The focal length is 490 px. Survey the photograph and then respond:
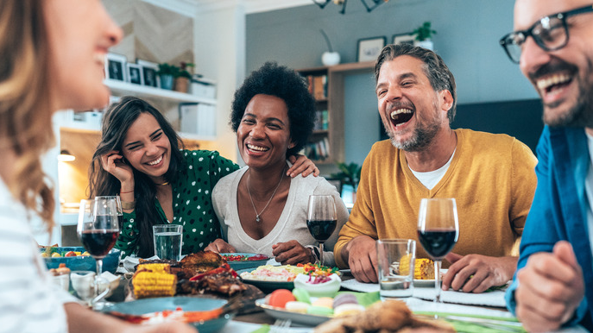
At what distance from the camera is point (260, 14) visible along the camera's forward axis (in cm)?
664

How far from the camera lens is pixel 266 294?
1246mm

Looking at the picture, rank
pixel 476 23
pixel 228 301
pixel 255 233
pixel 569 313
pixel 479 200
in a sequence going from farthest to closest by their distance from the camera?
pixel 476 23 > pixel 255 233 > pixel 479 200 > pixel 228 301 > pixel 569 313

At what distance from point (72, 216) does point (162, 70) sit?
2092 millimetres

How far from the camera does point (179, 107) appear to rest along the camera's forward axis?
6.52 metres

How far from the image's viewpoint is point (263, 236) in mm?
2230

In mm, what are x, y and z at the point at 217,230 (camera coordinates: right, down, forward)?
(-383, 314, 2401)

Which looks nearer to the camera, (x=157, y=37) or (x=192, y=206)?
(x=192, y=206)

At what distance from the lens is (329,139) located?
590cm

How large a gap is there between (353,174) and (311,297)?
4.50 meters

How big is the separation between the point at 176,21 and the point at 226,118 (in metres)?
1.47

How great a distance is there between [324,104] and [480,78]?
1785mm

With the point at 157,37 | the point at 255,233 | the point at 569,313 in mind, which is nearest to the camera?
the point at 569,313

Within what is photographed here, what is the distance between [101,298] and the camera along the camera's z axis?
1171mm

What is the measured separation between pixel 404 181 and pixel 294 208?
1.65 feet

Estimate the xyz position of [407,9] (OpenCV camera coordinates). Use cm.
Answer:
(128, -181, 568)

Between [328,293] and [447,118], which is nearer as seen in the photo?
[328,293]

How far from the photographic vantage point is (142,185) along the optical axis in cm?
237

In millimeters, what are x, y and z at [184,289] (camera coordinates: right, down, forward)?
(-262, 287, 1148)

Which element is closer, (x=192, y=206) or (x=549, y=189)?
(x=549, y=189)

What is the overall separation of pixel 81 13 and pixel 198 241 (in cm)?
173

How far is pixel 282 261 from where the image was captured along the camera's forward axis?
1.65 metres

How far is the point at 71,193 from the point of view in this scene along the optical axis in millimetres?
5366
